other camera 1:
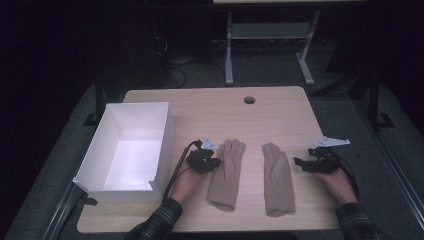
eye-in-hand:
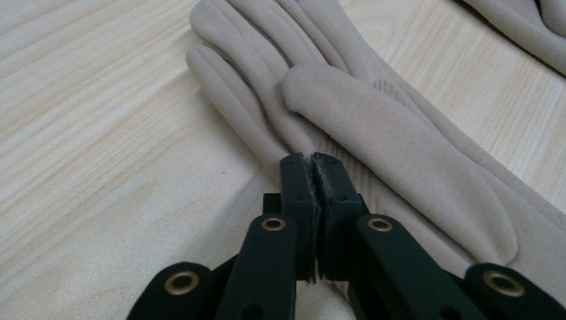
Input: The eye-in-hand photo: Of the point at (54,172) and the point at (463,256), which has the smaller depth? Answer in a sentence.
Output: Of the point at (54,172) and the point at (463,256), the lower depth value goes to the point at (463,256).
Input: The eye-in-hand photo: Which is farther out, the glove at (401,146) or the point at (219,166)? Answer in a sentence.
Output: Comparing how far the glove at (401,146) and the point at (219,166) are from the camera, the farther is the point at (219,166).
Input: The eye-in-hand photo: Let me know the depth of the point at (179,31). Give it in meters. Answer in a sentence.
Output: Along the camera's viewing axis, the point at (179,31) is 0.148 metres out.
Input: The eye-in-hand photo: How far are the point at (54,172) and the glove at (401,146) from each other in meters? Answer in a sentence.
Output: The straight-line distance between the point at (54,172) and the glove at (401,146) is 0.132 metres.
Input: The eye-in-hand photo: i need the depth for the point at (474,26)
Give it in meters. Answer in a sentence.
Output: Along the camera's viewing axis, the point at (474,26) is 0.169 metres out.
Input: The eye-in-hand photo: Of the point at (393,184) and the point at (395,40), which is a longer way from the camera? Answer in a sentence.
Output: Between the point at (395,40) and the point at (393,184), the one that lies farther from the camera is the point at (395,40).
